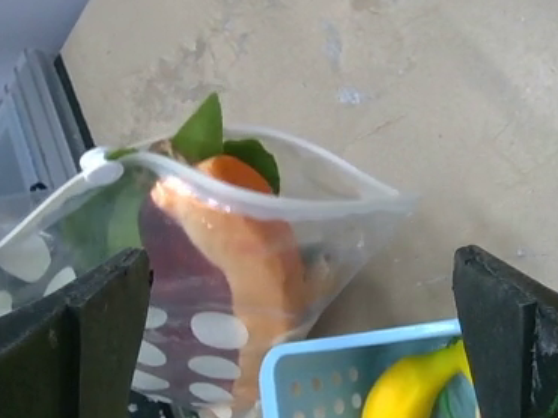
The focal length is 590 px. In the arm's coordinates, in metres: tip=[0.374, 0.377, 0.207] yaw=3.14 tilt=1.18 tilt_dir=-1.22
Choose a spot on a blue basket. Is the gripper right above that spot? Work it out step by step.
Blue basket: at (316, 381)
Spot straight below the gripper: (548, 270)
Gap right in the image ≈ -0.103 m
Gap up in the image ≈ -0.055 m
Image right, in the arm's axes = (cos(yaw), sin(yaw)) = (cos(3.14), sin(3.14)) = (-1.000, 0.002)
Image up, in the arm's axes = (-sin(yaw), cos(yaw)) = (-0.002, -1.000)
Move = gap right × image right + gap up × image up = -0.103 × (-1.000, 0.002) + (-0.055) × (-0.002, -1.000) = (0.103, 0.055) m
New position = tip + move = (0.374, 0.377) + (0.103, 0.055) = (0.477, 0.432) m
Distance to move = √(0.103² + 0.055²) = 0.117 m
Lined up (within 0.02 m)? 0.117 ≥ 0.02, so no
